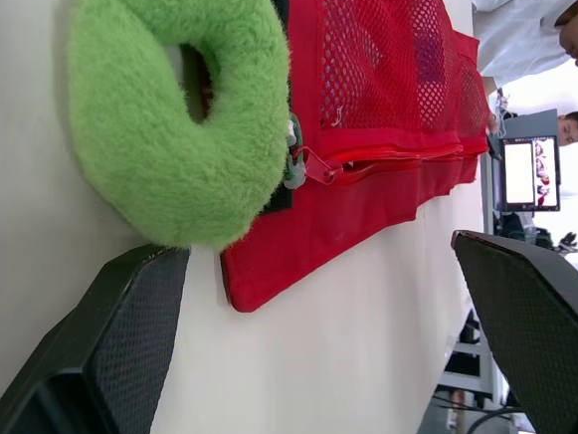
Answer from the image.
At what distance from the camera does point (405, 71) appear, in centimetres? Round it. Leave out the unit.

22

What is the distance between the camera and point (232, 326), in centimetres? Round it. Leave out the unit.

11

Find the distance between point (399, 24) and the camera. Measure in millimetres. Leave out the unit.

221

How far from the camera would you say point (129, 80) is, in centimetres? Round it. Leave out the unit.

7

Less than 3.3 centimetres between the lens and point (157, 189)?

no

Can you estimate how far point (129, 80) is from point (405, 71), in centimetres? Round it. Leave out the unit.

19

